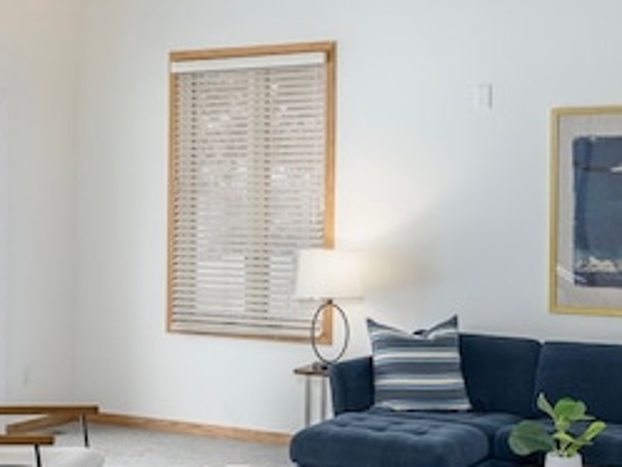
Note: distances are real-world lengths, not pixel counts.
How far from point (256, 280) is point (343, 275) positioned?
885mm

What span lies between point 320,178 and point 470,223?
930 millimetres

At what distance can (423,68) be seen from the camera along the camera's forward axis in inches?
278

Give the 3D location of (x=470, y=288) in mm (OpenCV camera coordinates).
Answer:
(862, 303, 6939)

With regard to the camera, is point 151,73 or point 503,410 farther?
point 151,73

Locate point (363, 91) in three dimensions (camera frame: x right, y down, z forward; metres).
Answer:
(0.29, -0.82, 7.21)

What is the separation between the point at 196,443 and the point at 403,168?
2035mm

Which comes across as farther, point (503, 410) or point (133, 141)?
point (133, 141)

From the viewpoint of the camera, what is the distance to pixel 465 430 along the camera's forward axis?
5632mm

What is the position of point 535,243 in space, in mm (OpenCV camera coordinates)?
(1180, 56, 6798)

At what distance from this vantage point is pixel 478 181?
22.8 feet

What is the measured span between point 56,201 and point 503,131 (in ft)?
9.32

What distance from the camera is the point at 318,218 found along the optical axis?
24.0 ft

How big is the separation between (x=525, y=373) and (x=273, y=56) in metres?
2.40

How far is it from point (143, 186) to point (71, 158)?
21.5 inches

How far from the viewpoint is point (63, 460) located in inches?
182

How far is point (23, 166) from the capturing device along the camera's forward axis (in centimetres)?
750

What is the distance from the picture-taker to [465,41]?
6970 millimetres

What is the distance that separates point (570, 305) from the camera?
6.72 m

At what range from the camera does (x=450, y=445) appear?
534 cm

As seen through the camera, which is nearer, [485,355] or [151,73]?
[485,355]
